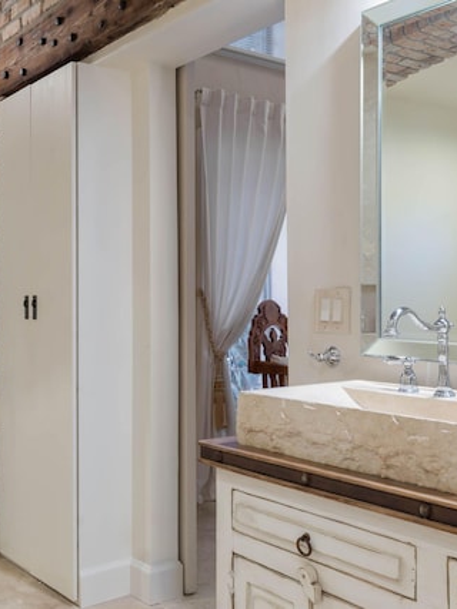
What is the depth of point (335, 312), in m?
2.090
